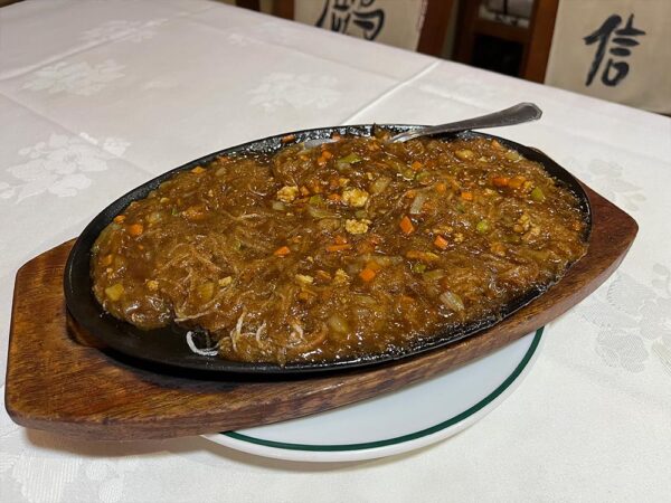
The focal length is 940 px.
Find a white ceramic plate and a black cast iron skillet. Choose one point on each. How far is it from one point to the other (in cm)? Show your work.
White ceramic plate: at (396, 413), depth ≈ 47.3 cm
Black cast iron skillet: at (172, 334), depth ≈ 47.3 cm
Difference in the image plane ≈ 12.0 cm
Depth difference = 47.3 − 47.3 = 0.0 cm
Straight-line distance = √(difference in the image plane² + depth difference²) = √(12.0² + 0.0²) = 12.0 cm
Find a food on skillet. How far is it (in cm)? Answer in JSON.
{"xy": [337, 247], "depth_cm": 49.8}
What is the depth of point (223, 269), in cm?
49.3
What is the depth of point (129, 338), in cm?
46.4
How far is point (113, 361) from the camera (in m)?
0.462
